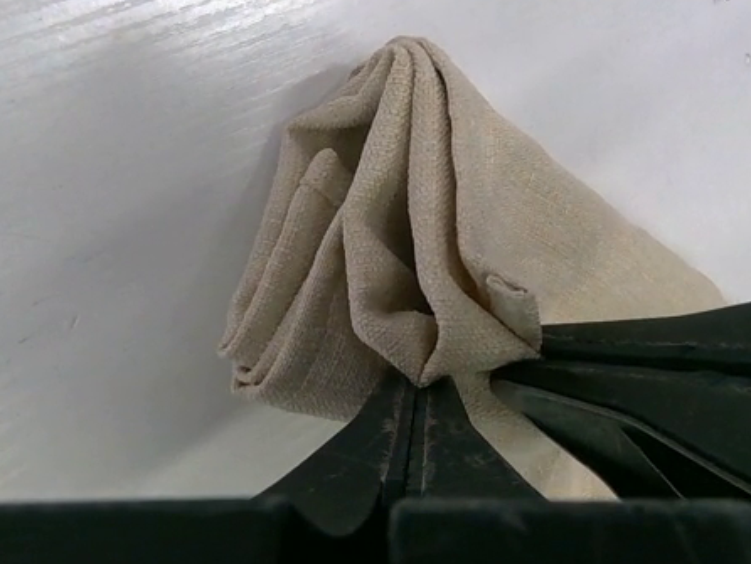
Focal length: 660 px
The Euclidean distance from the gripper fingertips to the cloth at pixel (425, 239) is 3.9 cm.
